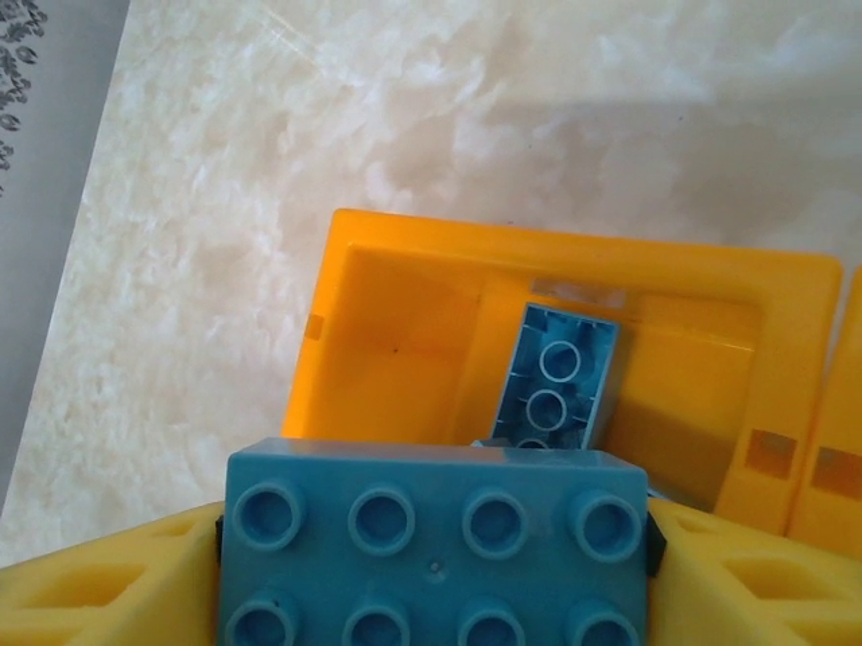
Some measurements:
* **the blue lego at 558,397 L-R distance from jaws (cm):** 3.9 to the right
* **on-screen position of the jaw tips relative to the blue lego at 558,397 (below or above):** below
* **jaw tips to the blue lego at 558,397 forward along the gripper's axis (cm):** 6.9
